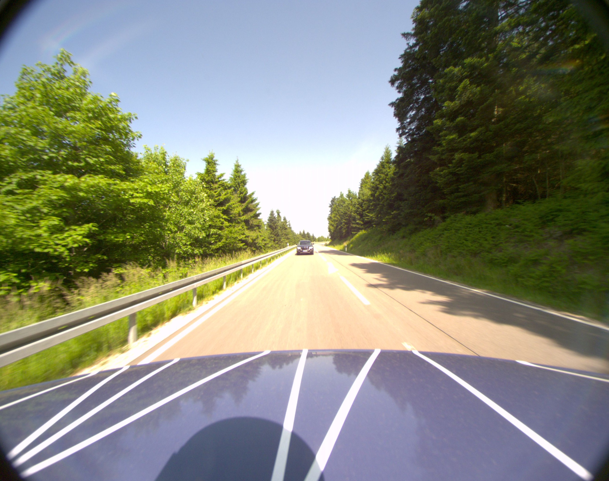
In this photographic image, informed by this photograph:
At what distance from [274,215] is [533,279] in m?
63.3

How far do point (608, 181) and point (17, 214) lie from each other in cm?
1905

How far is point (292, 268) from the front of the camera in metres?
13.4

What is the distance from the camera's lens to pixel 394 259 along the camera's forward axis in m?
15.6

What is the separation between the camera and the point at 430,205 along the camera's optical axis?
17.4m

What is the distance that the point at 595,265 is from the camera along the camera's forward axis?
5967mm

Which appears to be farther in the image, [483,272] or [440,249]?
[440,249]

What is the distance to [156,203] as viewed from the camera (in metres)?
9.87

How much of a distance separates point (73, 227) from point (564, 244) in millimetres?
17838

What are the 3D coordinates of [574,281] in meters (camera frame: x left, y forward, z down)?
(-7.50, 5.97, 1.06)

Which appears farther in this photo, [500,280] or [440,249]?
[440,249]

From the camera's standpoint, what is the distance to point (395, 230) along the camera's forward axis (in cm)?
2771

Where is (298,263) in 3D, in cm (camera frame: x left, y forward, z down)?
(52, 1610, 157)

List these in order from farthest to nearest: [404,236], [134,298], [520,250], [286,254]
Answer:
[286,254] > [404,236] > [520,250] > [134,298]

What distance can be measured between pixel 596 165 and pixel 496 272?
479 centimetres

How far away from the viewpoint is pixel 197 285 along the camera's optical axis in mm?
5675

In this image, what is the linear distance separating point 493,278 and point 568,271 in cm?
199

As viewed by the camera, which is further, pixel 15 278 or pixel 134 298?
pixel 15 278

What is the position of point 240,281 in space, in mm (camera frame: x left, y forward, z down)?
(2784, 9178, 1660)

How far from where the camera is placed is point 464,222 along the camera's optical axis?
12.6 metres

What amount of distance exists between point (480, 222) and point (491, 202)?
11.4 feet

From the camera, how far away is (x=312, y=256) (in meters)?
23.2

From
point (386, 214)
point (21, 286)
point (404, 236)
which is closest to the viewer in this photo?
point (21, 286)
